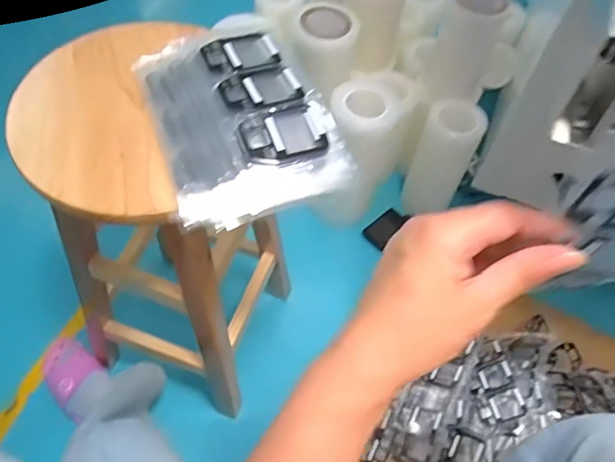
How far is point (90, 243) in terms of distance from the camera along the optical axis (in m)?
0.71

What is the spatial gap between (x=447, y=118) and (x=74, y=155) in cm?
73.6

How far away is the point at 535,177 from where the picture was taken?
1124mm

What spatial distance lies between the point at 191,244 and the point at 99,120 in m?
0.16

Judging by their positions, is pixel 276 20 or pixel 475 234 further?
pixel 276 20

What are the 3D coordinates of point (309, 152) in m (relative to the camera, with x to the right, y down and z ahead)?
(0.002, -0.072, 0.480)

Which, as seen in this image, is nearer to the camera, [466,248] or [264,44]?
[466,248]

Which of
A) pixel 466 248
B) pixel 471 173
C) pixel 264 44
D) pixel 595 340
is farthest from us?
pixel 471 173

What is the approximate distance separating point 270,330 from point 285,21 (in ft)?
2.52

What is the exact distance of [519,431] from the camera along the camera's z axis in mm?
839

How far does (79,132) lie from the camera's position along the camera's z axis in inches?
21.21

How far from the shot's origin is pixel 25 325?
5.382ft

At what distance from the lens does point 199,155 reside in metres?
0.50

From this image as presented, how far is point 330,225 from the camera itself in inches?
46.50

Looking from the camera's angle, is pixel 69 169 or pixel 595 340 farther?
pixel 595 340

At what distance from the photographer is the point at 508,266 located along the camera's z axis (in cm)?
27.2

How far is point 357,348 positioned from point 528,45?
1.25m

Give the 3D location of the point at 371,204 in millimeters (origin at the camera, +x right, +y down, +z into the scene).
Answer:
(152, -62, 1237)

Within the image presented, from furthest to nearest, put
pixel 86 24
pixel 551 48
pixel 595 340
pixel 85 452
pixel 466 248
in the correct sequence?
pixel 86 24
pixel 595 340
pixel 551 48
pixel 85 452
pixel 466 248

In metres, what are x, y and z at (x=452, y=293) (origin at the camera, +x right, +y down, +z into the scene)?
(0.073, 0.032, 0.265)

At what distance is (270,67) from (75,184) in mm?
225

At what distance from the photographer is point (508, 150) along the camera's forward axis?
115.5cm

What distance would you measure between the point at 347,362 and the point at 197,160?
294 mm
